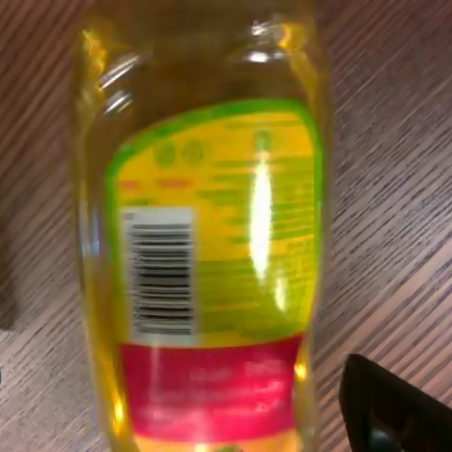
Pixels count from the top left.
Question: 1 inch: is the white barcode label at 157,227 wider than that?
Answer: no

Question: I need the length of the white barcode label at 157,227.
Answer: 1.2 inches

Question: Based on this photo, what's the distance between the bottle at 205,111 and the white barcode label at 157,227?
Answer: 1.0 inches

